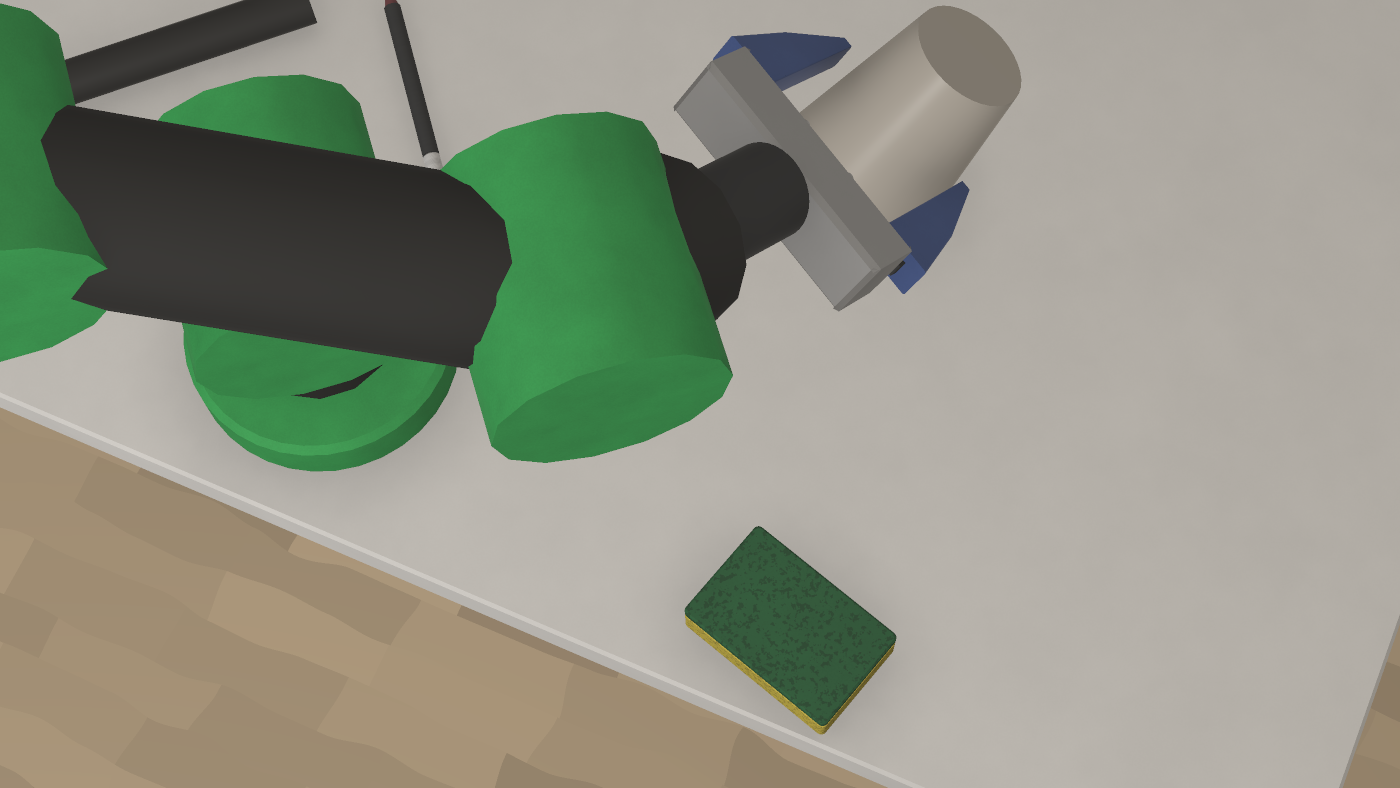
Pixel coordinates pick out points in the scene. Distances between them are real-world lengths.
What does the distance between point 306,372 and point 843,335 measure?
0.977 feet

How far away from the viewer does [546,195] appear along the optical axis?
1.021m

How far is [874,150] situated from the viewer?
1232 mm

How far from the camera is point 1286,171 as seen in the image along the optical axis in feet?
4.336

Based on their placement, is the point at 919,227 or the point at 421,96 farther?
the point at 421,96

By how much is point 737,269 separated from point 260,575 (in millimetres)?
1185

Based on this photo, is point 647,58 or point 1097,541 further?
point 647,58

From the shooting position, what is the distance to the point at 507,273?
1.017 m

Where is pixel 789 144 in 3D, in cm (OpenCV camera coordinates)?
(4.3, -12.0, 116.1)

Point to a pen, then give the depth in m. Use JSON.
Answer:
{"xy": [412, 85], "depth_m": 1.337}

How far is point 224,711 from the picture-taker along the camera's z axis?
2133 mm

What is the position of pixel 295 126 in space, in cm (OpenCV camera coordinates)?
(-18.9, -12.5, 112.4)

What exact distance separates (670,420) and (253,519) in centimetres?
118.5

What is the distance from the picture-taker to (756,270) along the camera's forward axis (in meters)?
1.306

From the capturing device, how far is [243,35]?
1.337m

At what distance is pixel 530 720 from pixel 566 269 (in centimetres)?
117.1

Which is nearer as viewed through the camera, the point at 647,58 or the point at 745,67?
the point at 745,67

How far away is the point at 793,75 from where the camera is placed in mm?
1211
